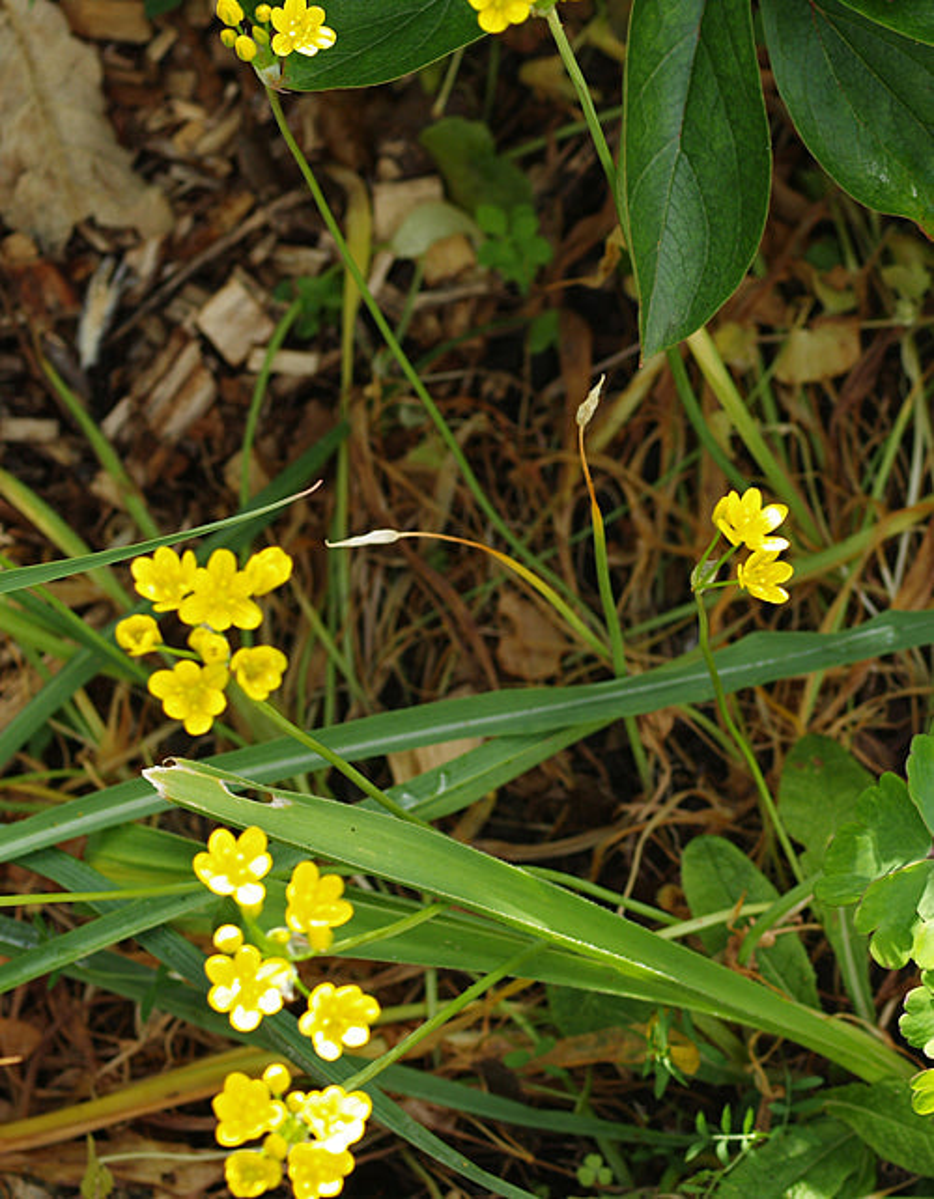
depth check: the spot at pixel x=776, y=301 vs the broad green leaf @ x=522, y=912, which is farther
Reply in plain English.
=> The more distant is the spot at pixel x=776, y=301.
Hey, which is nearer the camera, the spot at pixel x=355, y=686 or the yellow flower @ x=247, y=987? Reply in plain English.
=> I'd say the yellow flower @ x=247, y=987.
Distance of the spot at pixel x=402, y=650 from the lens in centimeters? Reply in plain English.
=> 56.9 centimeters or so.
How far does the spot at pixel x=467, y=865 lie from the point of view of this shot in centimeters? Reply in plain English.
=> It's roughly 39.6 centimeters from the lens.
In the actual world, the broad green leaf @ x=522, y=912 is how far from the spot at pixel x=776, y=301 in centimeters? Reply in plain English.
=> 27.0 centimeters
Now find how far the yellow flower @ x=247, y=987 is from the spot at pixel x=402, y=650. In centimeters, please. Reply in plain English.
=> ~23.8 centimeters
